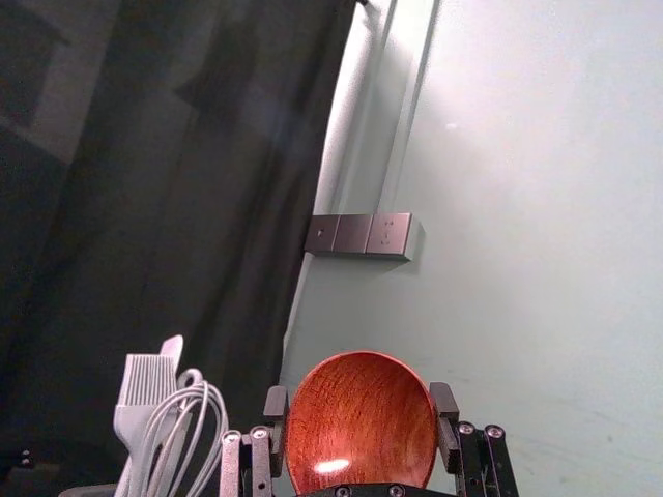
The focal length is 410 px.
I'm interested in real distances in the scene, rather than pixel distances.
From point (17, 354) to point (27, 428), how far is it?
124mm

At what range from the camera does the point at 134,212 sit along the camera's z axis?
761 millimetres

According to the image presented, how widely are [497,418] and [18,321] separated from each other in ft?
2.530

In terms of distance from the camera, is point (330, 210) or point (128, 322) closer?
point (128, 322)

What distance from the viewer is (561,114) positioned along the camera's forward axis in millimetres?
695

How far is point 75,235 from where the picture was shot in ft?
2.309

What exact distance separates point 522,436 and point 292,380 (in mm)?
455

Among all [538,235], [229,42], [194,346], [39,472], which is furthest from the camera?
[229,42]

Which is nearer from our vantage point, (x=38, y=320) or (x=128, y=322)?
(x=38, y=320)

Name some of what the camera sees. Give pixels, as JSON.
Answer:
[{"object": "bowl", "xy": [362, 425]}]

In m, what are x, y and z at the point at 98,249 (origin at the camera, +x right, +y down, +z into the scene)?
(-0.415, -0.001, 0.726)

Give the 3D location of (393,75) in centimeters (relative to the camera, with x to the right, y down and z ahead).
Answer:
(14.9, -41.7, 97.0)

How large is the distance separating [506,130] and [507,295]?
31.1cm

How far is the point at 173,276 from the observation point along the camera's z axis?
798mm

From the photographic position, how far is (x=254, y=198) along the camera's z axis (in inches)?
35.53

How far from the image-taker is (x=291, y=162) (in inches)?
38.13

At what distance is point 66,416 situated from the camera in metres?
0.700

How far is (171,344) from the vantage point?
290 millimetres
